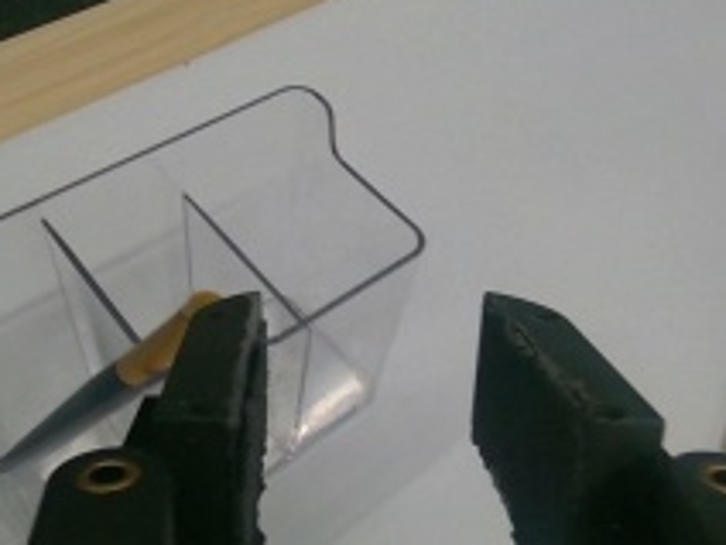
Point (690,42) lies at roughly 438 mm from the camera.
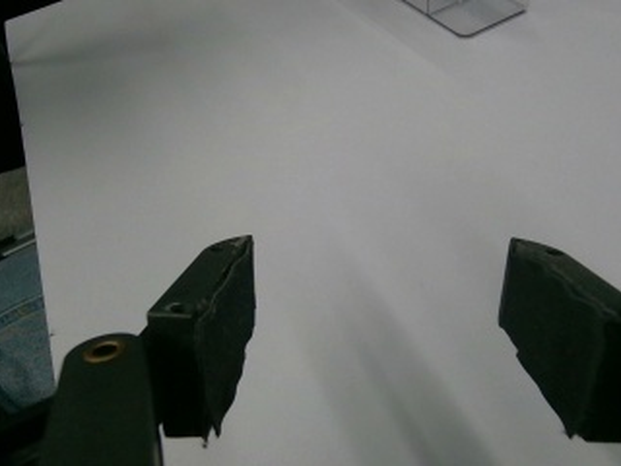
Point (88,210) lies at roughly 262 mm from the camera.
